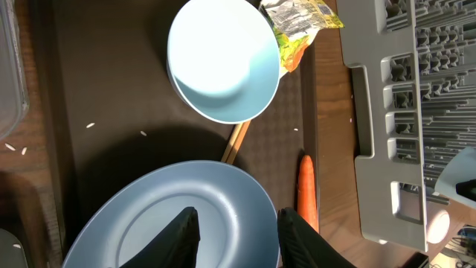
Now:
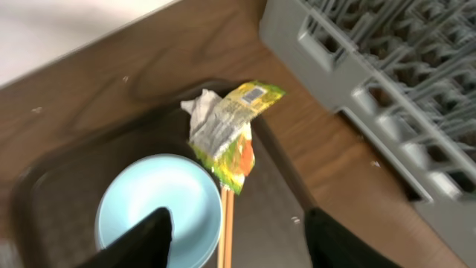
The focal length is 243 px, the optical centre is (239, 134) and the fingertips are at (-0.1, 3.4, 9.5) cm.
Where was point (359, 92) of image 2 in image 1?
[385, 61]
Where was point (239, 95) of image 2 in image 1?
[315, 2]
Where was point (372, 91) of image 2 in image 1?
[392, 66]
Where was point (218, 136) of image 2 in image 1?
[294, 23]
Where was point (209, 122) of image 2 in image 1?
[283, 7]
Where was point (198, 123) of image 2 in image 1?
[268, 3]
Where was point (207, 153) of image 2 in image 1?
[281, 31]
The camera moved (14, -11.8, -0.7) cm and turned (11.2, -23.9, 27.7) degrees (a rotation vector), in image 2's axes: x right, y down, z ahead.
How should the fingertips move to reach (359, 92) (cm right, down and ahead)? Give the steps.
In image 1: (385, 61)
Lens distortion: small
Without the rotation = (385, 61) rotated by (-11.2, 23.9, -27.7) degrees = (487, -13)
Parallax in x = 487 - 359 = 128 px
Pixels from centre = 487 - 239 = 248 px
Depth = (focal length · move right - pixels from centre · move ahead) / parallax = (243 · 14 - 248 · (-0.7)) / 128 = (3402 - (-173.6)) / 128 = 3575.6 / 128 = 27.9 cm
Right of the camera = (x - centre x) · depth / focal length = (359 - 239) · 27.9 / 243 = 13.8 cm
Down from the camera = (y - centre y) · depth / focal length = (92 - 134) · 27.9 / 243 = -4.8 cm
Offset = (right, down, depth) - fingertips = (13.8, -4.8, 27.9) - (-0.1, 3.4, 9.5) = (13.9, -8.2, 18.4) cm
Would the fingertips close on that exact spot? no
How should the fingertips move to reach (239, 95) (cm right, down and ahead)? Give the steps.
In image 1: (315, 2)
Lens distortion: small
Without the rotation = (315, 2) rotated by (-11.2, 23.9, -27.7) degrees = (358, -5)
Parallax in x = 358 - 239 = 119 px
Pixels from centre = 358 - 239 = 119 px
Depth = (focal length · move right - pixels from centre · move ahead) / parallax = (243 · 14 - 119 · (-0.7)) / 119 = (3402 - (-83.3)) / 119 = 3485.3 / 119 = 29.3 cm
Right of the camera = (x - centre x) · depth / focal length = (239 - 239) · 29.3 / 243 = 0.0 cm
Down from the camera = (y - centre y) · depth / focal length = (95 - 134) · 29.3 / 243 = -4.7 cm
Offset = (right, down, depth) - fingertips = (0.0, -4.7, 29.3) - (-0.1, 3.4, 9.5) = (0.1, -8.1, 19.8) cm
Would the fingertips close on that exact spot? no
